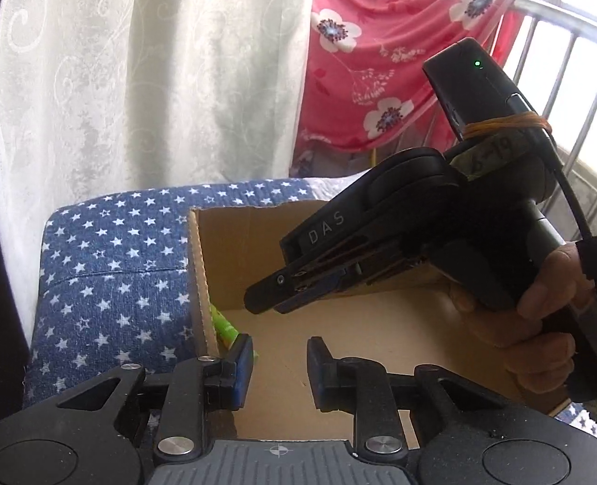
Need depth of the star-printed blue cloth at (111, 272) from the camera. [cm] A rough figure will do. 32
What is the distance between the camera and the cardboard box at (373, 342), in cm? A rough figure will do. 31
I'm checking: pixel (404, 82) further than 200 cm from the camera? nope
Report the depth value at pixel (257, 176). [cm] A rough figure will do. 121
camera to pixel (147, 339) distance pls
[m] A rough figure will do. 0.27
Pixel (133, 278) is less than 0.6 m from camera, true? yep
